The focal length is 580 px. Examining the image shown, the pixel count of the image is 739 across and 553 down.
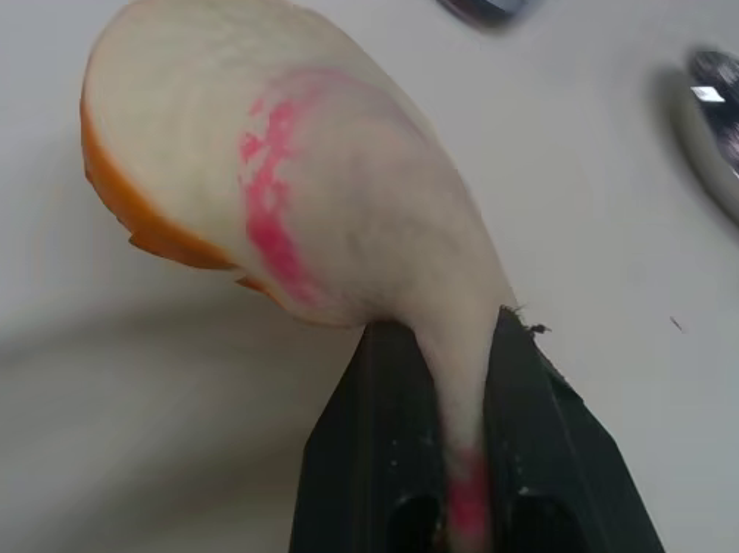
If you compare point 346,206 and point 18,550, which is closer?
point 346,206

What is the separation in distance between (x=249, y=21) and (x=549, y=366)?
0.078 m

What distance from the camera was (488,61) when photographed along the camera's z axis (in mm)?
251

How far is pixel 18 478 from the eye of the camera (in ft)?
0.360

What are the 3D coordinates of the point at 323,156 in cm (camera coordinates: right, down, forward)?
(-0.7, -1.7, 8.4)

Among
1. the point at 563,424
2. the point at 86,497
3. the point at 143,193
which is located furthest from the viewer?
the point at 86,497

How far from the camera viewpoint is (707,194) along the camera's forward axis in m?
0.296

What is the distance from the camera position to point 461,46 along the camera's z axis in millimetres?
246

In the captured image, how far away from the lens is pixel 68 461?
11.5 centimetres

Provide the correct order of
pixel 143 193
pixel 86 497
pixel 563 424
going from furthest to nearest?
pixel 86 497 > pixel 143 193 > pixel 563 424

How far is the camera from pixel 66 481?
0.370 feet

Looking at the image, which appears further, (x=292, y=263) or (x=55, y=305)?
(x=55, y=305)

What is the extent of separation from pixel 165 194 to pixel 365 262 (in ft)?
0.106

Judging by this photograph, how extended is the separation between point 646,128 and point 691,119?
0.069 ft

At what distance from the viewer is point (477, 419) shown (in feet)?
0.211

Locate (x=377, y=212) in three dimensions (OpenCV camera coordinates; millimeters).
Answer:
(1, -8, 77)

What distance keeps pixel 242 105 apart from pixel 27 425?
0.076m

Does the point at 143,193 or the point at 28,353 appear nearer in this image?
the point at 143,193

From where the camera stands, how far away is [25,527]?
0.107 m

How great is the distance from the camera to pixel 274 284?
0.085m

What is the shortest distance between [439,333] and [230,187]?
39mm

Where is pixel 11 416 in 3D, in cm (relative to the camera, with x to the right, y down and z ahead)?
(-6.9, 2.7, 11.4)
